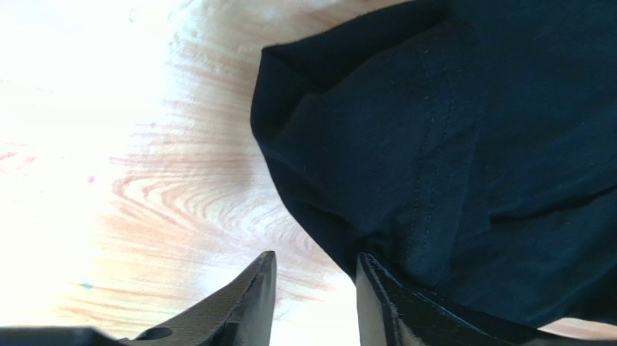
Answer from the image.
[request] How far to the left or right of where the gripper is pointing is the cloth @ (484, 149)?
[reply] 3.0 inches right
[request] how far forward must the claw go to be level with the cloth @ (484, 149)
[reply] 2.1 inches
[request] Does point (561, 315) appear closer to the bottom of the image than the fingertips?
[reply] yes
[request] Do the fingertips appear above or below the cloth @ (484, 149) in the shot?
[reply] below
